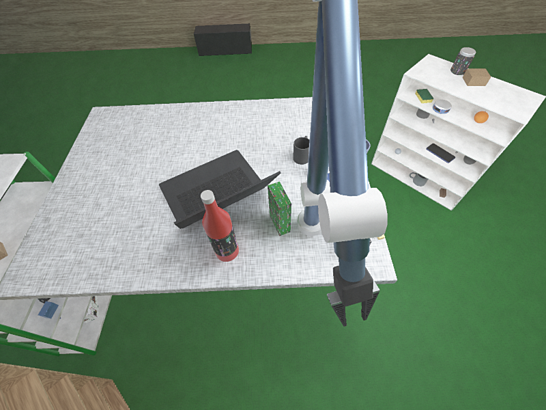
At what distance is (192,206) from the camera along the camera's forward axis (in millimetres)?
1015

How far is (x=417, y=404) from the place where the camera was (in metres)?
1.242

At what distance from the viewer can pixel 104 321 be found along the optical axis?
1.480m

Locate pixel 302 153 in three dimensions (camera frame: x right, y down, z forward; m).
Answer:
(0.112, -0.195, 1.081)

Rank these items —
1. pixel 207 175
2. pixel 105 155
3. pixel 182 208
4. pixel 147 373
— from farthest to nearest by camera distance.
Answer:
pixel 147 373 > pixel 105 155 > pixel 207 175 > pixel 182 208

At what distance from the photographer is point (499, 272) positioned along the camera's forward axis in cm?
156.5

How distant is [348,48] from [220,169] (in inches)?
30.61

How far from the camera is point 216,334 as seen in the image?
142.8cm

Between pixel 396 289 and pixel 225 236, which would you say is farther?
pixel 396 289

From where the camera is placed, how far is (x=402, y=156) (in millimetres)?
1891

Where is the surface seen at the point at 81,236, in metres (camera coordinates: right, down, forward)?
(-0.651, 0.108, 0.973)

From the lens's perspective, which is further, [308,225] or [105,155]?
[105,155]

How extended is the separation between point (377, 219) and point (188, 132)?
1074mm

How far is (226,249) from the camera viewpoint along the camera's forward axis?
33.08 inches

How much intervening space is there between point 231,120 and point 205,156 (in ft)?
0.781

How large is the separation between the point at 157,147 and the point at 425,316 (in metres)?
1.514

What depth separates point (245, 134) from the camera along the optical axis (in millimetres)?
1243

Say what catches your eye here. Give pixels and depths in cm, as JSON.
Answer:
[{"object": "box", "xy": [279, 208], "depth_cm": 81.7}, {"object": "laptop", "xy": [215, 179], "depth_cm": 108.5}, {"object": "bottle", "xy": [219, 229], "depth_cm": 75.0}, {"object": "mug", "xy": [301, 154], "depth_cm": 108.5}]
